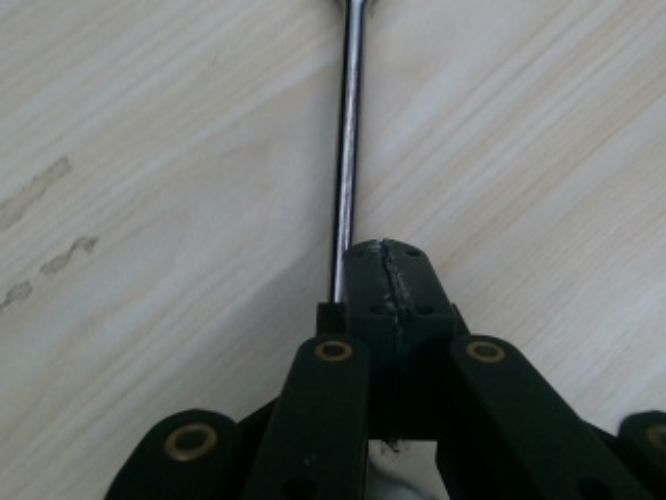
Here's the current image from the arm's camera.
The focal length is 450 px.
Range to the shaft near (350, 126)?
[a] 24.8 cm
[b] 89.9 cm
[c] 47.3 cm
[d] 13.0 cm

d

Camera-wise, the surface at (88, 107) or the surface at (637, 257), which is closer?
[a] the surface at (88, 107)
[b] the surface at (637, 257)

b

Please tell me the depth of the surface at (369, 232) as seen from the camera.
[a] 7.0 cm
[b] 2.1 cm
[c] 3.9 cm
[d] 12.8 cm

d

how far away is the surface at (440, 305) from the camera in this shot
[a] 3.7 cm
[b] 2.5 cm
[c] 5.4 cm
[d] 7.9 cm

d

Determine the distance from the surface at (440, 305) to the shaft near (350, 126).
[a] 3.9 cm
[b] 7.0 cm
[c] 12.5 cm

b

Looking at this photo, what's the depth of the surface at (246, 207)?
[a] 21.3 cm
[b] 13.2 cm

b

Can you tell how far the surface at (34, 465) is from the camera?
[a] 27.0 cm
[b] 12.4 cm

b

